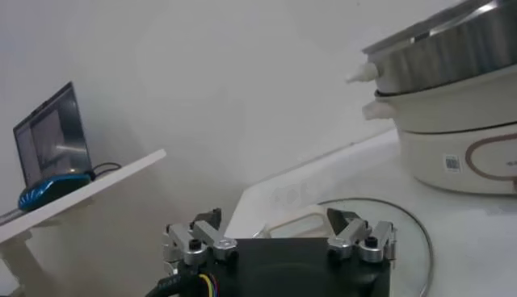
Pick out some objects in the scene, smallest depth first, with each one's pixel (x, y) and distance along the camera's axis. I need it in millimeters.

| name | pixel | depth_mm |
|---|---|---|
| white electric cooker | [447, 81] | 285 |
| blue computer mouse | [48, 190] | 425 |

